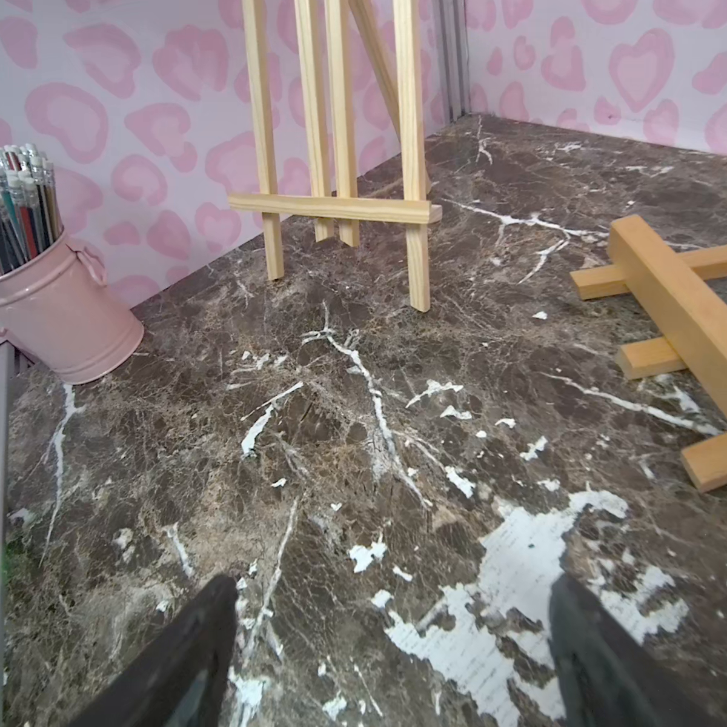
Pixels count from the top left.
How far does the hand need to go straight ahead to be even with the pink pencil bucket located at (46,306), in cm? 27.2 centimeters.
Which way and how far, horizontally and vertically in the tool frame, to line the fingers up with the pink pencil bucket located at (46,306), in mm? Shift 300 millimeters to the left and 27 millimeters down.
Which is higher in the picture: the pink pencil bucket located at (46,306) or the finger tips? The pink pencil bucket located at (46,306) is higher in the picture.
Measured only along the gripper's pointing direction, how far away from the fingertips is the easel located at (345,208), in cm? Roughly 28.8 centimeters ahead of the tips.
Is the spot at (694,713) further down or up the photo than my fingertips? The spot at (694,713) is further down in the photo.
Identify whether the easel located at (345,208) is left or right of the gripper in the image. I'd say left.
